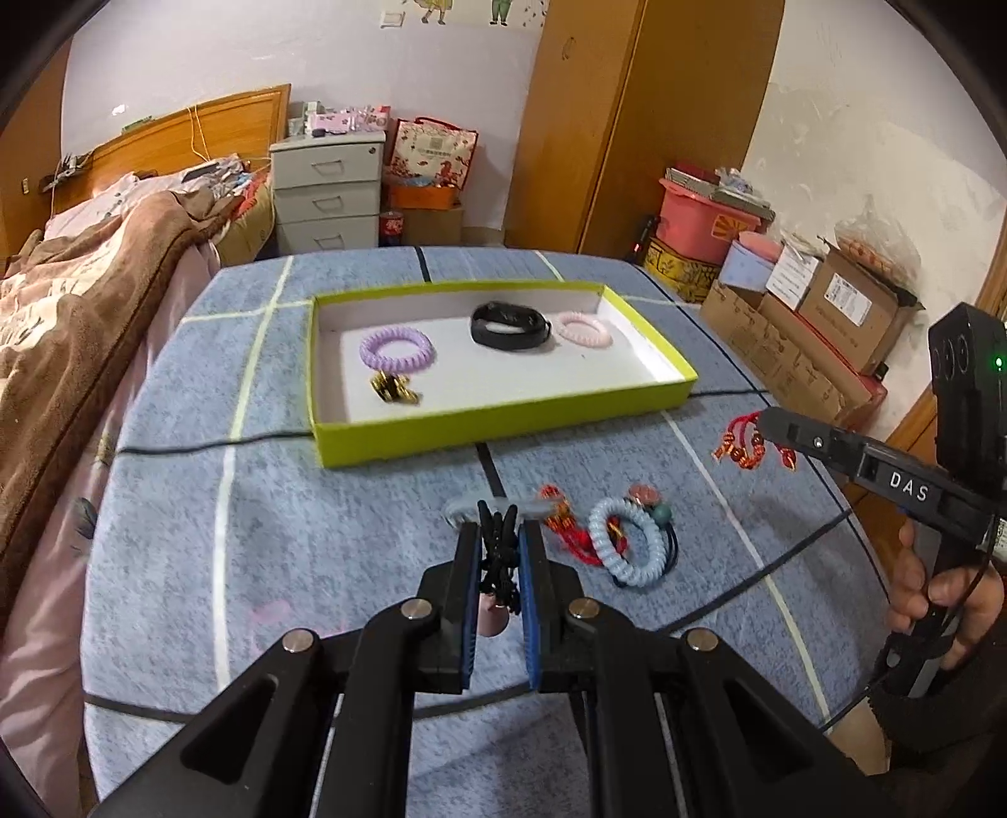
Q: Is the width of the black wristband greater than 3 cm?
A: Yes.
Q: Hey, how would you shift the gold charm at [389, 387] so it ends up where the black wristband at [526, 319] is? Use the camera's left/right, up/down and forward/back.
A: 9.4 cm to the right, then 7.0 cm up, then 8.5 cm forward.
